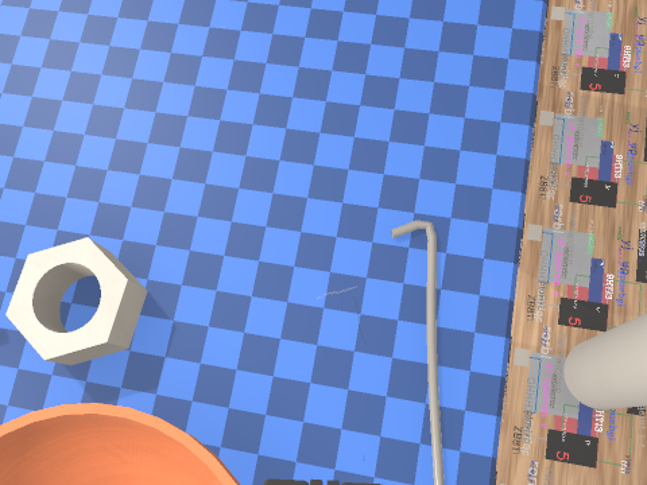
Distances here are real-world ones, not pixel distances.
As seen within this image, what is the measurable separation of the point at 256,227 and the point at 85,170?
0.074 meters

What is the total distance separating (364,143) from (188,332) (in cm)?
9.7

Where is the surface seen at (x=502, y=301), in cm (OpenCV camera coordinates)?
(6.3, 2.1, 24.2)

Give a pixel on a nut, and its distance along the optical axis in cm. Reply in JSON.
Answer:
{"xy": [50, 290], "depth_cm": 24.8}

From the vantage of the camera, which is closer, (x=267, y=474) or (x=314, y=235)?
(x=267, y=474)

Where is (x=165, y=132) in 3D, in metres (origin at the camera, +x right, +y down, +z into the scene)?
(-0.063, -0.044, 0.271)

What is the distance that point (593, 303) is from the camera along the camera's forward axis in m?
0.914

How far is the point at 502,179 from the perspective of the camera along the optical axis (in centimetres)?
25.3

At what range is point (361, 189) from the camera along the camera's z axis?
0.258 meters

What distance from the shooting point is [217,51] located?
0.915ft

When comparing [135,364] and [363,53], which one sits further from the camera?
[363,53]

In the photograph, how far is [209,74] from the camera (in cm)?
27.6

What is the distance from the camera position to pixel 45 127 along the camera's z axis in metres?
0.277

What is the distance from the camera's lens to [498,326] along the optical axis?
24.0cm

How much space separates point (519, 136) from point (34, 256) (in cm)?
18.2

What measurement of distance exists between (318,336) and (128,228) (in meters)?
0.085

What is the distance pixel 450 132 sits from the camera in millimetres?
260
